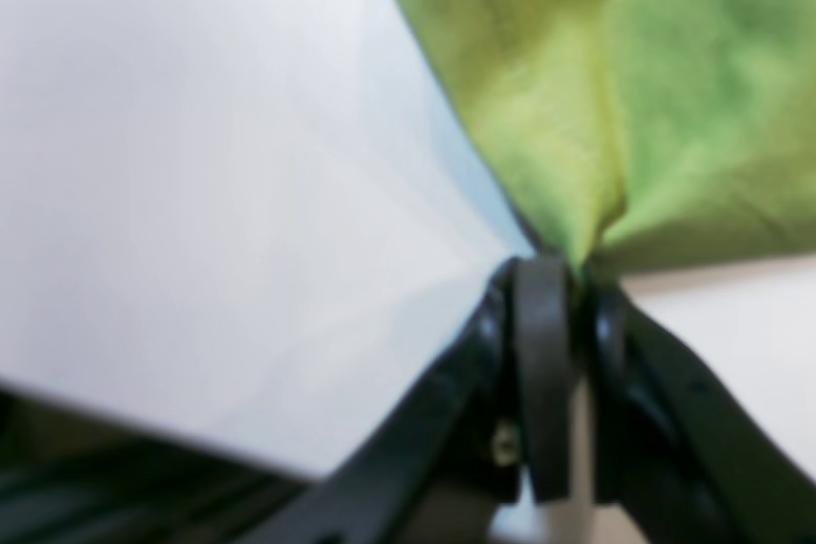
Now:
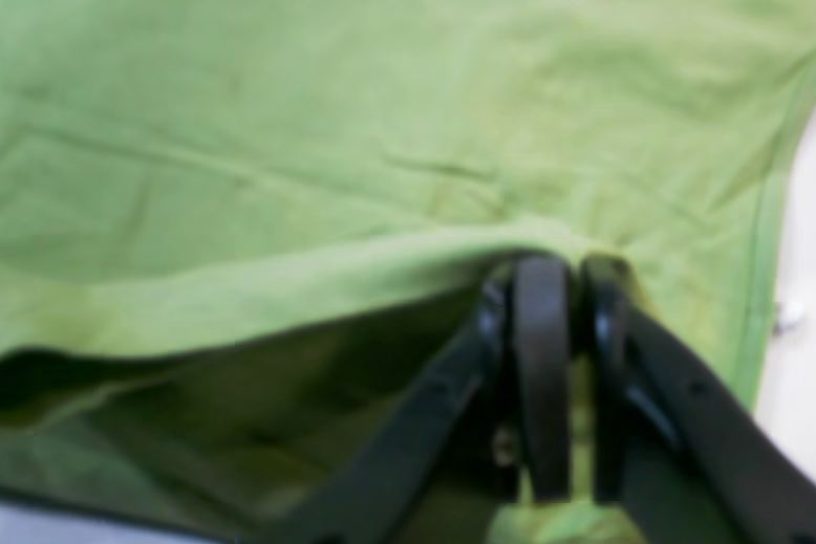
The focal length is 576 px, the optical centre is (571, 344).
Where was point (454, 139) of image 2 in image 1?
out of view
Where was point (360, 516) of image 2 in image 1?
on the gripper
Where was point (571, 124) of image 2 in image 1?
out of view
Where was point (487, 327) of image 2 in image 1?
on the gripper
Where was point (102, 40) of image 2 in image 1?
out of view
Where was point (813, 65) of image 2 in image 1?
out of view
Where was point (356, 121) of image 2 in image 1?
out of view
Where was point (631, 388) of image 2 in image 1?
on the gripper
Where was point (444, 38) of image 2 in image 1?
out of view
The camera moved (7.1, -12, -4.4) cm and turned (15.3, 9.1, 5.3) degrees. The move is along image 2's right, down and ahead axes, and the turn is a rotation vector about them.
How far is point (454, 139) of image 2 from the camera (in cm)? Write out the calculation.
Same point in image 1: out of view, so can't triangulate
Depth ≈ 20.1 cm
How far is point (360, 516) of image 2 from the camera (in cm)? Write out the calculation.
Same point in image 1: it moves with the camera, so can't triangulate
Depth ≈ 6.0 cm
